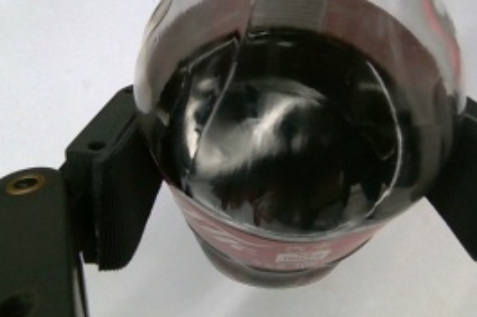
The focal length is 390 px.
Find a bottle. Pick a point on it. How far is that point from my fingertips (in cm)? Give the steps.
Where the fingertips would meet: at (290, 128), depth ≈ 11.4 cm
Bottle: at (301, 98), depth ≈ 6.6 cm
Forward = object depth - fingertip depth = 6.6 - 11.4 = -4.8 cm
Right of the fingertips ≈ -0.2 cm
Down from the fingertips ≈ -0.8 cm
Distance = √(forward² + right² + down²) = √((-4.8)² + (-0.2)² + (-0.8)²) = 4.9 cm
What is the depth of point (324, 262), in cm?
9.4
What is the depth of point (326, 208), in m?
0.07
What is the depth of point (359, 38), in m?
0.06
